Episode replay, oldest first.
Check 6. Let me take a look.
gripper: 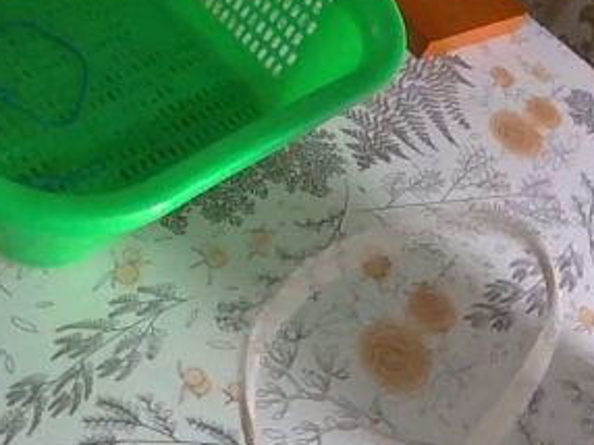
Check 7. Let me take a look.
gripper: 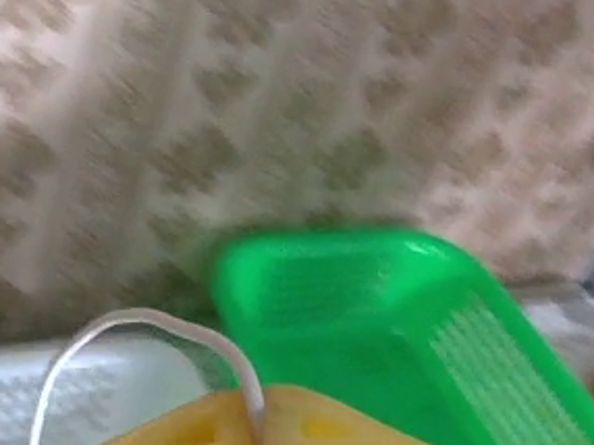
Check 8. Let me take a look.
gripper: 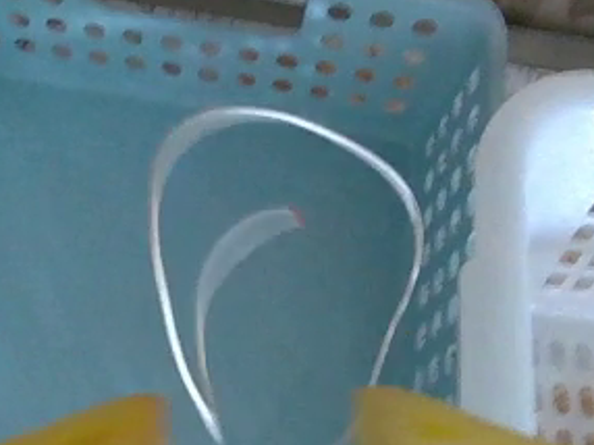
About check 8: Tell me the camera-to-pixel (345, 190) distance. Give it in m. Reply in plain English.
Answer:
I'd say 0.323 metres.
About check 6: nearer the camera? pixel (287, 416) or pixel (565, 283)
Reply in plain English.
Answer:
Pixel (287, 416), it seems.
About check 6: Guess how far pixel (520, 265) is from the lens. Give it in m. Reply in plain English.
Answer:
About 0.494 metres from the camera.
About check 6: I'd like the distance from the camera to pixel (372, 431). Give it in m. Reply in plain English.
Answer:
About 0.396 metres.
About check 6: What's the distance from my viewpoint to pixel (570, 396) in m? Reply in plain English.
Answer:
0.451 metres, roughly.
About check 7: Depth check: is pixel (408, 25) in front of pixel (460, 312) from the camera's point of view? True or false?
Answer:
true
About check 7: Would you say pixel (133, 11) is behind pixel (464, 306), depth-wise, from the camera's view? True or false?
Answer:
false
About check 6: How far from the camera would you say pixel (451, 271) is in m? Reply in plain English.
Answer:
That's 0.472 metres.
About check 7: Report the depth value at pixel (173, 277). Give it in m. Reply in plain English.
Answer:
Maybe 0.682 metres.
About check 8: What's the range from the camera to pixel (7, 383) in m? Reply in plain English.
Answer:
The depth is 0.277 metres.
